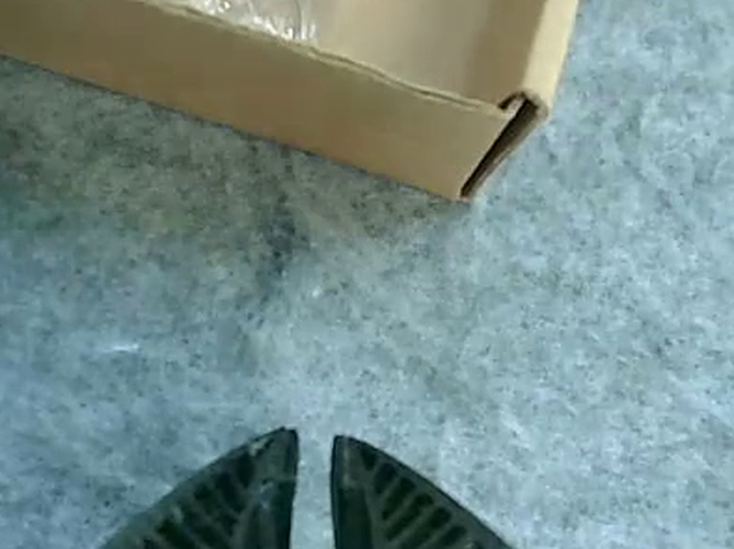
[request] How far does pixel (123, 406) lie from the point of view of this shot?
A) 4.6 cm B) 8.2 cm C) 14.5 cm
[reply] C
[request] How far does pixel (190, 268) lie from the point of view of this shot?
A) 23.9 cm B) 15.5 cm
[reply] B
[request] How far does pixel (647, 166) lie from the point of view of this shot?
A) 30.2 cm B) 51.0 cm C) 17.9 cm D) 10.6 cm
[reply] C
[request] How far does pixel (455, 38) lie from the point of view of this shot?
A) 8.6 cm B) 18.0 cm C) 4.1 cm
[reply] B
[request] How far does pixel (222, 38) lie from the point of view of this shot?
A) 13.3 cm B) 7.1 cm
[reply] A
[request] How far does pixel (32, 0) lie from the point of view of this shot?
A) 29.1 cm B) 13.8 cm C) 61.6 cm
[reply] B
